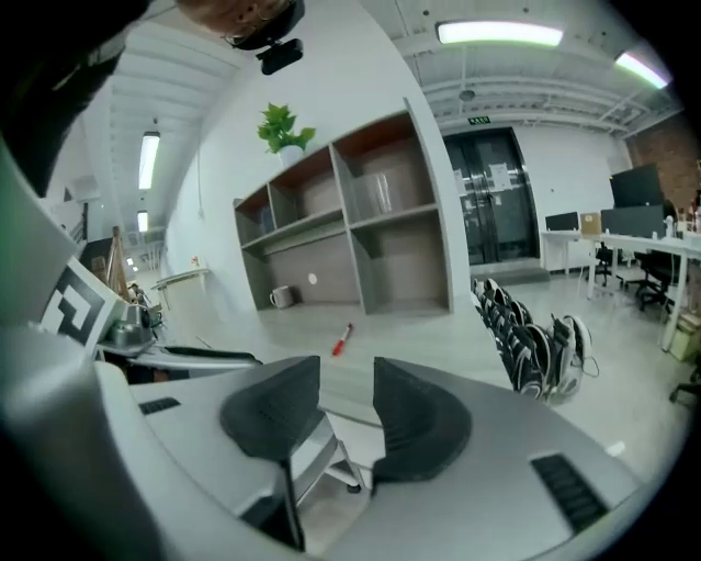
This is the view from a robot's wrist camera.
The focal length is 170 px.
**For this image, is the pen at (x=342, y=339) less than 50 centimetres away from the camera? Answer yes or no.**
Yes.

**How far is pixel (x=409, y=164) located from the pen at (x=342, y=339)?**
My estimate is 56.1 centimetres.

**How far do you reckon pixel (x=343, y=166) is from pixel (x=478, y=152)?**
The distance is about 337.2 centimetres.

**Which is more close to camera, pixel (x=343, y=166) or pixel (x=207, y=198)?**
pixel (x=343, y=166)

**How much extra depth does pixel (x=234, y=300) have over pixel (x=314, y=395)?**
About 111.9 centimetres.

